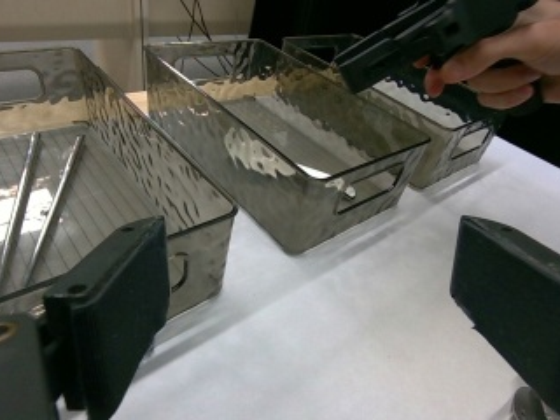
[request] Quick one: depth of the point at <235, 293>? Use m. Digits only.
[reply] 0.267
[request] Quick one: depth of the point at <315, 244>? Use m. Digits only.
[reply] 0.313
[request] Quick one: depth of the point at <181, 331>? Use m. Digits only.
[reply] 0.236
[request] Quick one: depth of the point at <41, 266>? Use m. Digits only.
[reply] 0.250
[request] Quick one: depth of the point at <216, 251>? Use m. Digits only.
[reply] 0.226
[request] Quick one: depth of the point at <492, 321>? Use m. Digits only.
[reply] 0.083
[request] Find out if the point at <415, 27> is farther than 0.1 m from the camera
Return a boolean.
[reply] True
